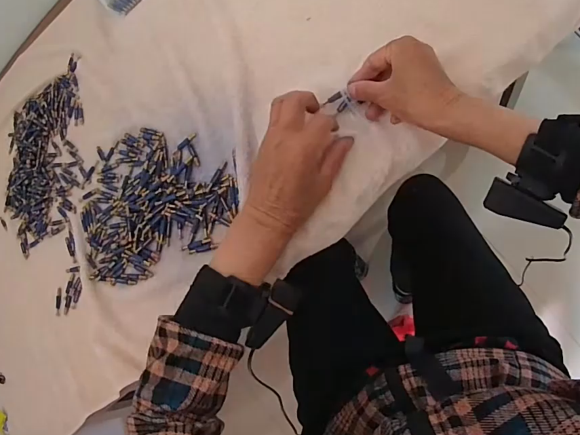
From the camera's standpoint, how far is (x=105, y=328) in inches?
18.49

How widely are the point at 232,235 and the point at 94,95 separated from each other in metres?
0.353

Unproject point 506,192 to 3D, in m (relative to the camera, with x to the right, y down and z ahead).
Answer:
(0.177, -0.018, 0.310)

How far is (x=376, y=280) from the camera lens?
1.109 metres

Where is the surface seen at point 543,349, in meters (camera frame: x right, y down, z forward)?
(0.362, 0.204, 0.506)

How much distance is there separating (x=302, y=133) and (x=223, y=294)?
6.00 inches

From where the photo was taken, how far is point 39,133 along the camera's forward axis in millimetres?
571

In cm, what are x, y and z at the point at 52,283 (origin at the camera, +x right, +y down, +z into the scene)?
(-34.0, 10.0, 52.2)

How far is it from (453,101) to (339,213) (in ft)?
0.512

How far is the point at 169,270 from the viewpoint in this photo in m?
0.455

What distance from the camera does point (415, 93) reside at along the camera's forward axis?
31.5 cm

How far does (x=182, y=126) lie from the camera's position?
1.565 ft

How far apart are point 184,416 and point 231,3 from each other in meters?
0.474

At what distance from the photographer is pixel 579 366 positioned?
0.928m

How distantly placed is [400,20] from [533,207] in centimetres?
24.4

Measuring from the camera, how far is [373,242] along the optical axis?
1129 mm

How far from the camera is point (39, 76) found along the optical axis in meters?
0.625
